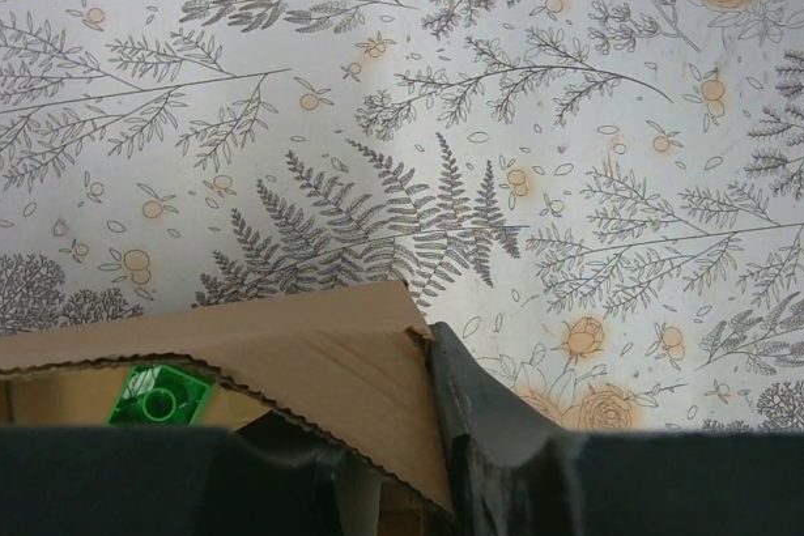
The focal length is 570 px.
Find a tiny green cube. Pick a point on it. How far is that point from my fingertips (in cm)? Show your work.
Where the fingertips would meet: at (406, 336), depth ~ 14.9 cm
Tiny green cube: at (162, 394), depth ~ 23.2 cm
Forward = object depth - fingertip depth = 23.2 - 14.9 = 8.3 cm
Right of the fingertips ~ -10.1 cm
Down from the fingertips ~ 3.4 cm
Distance = sqrt(forward**2 + right**2 + down**2) = sqrt(8.3**2 + (-10.1)**2 + 3.4**2) = 13.5 cm
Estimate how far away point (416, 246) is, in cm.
26.9
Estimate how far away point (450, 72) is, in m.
0.279
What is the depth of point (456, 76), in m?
0.279
